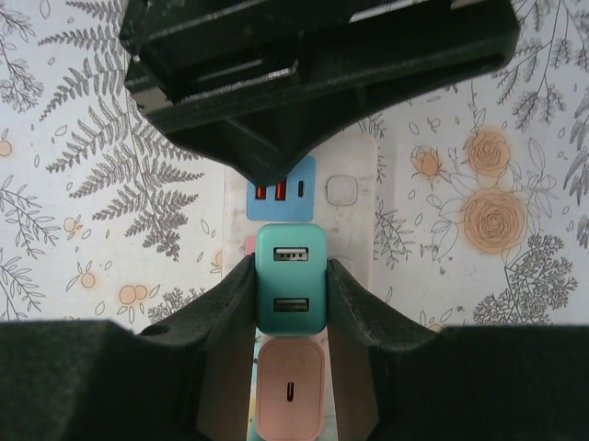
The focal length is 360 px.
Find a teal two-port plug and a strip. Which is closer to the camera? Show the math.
Teal two-port plug: at (291, 280), depth ≈ 12.8 cm
Strip: at (354, 220), depth ≈ 18.6 cm
Compare the depths: 12.8 < 18.6
Closer: teal two-port plug
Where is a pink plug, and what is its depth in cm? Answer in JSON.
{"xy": [291, 395], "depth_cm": 14.3}
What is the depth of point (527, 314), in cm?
22.3
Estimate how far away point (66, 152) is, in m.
0.208
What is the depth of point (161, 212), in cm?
21.1
